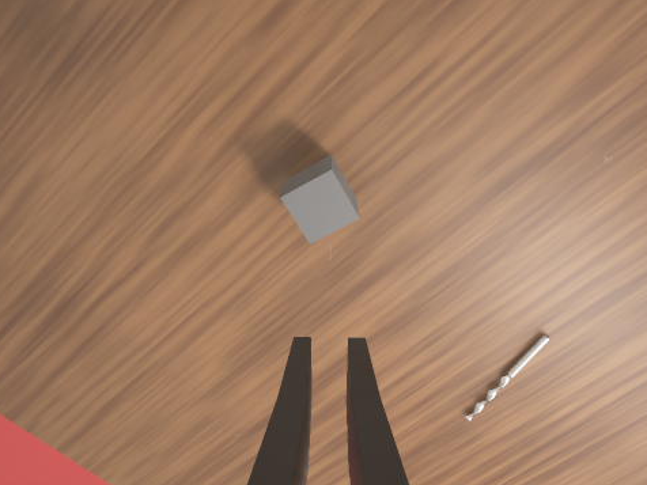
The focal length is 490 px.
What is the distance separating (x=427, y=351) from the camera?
257mm

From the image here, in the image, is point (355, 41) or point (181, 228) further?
point (181, 228)

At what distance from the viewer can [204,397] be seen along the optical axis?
27.0 centimetres

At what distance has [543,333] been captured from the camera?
0.25m

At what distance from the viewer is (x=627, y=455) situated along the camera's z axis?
0.29m

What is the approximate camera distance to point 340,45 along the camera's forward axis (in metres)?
0.20

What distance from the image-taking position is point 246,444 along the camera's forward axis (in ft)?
0.93

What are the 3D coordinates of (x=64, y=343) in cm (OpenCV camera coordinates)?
(-13.4, 5.2, 25.7)

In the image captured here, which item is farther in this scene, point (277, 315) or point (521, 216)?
point (277, 315)

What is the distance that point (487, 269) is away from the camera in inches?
9.32

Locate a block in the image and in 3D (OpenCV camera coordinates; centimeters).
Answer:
(320, 200), at (-0.1, -1.7, 19.8)

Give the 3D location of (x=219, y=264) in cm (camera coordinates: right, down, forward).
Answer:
(-5.0, 1.0, 23.7)

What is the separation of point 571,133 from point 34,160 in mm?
232

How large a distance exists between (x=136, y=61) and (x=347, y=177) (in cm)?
9.8

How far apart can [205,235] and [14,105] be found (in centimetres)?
9.4

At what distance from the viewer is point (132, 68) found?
0.661 ft

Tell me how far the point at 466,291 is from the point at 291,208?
0.331ft

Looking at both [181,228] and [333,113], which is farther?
[181,228]
